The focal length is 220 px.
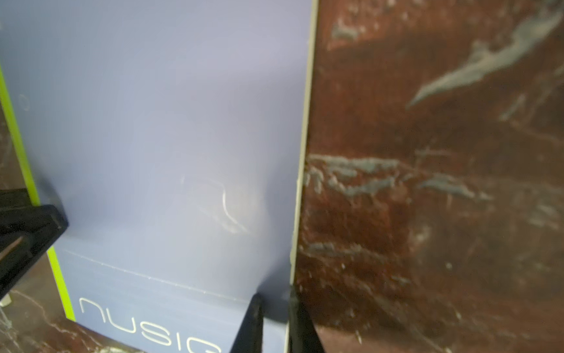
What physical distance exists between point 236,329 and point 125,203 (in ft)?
0.246

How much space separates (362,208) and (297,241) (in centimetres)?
2.8

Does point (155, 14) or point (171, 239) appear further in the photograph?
point (171, 239)

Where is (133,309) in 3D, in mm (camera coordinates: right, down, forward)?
(-85, 71, 122)

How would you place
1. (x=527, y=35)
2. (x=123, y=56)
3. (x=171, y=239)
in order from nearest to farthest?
(x=527, y=35)
(x=123, y=56)
(x=171, y=239)

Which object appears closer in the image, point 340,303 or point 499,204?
point 499,204

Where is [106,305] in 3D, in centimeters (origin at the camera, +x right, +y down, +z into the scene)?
(-10.6, 7.2, 12.8)

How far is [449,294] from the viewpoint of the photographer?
78mm

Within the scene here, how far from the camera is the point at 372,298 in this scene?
0.086 metres

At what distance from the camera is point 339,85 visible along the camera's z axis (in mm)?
69

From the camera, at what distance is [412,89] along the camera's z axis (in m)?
0.065

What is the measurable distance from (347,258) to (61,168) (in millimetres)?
135

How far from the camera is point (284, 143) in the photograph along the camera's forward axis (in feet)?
0.250

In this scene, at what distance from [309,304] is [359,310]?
2.0 centimetres

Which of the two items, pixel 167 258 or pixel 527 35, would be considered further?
pixel 167 258

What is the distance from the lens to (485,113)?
62mm

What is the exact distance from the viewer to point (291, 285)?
91mm

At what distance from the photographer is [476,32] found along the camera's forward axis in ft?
0.191

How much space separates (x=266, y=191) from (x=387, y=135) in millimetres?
44

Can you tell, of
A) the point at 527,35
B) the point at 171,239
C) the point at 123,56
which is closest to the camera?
the point at 527,35

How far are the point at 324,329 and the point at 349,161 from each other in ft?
0.230

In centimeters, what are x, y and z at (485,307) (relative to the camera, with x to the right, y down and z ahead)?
(6.9, 4.1, 7.6)

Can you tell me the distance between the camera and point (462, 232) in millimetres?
72
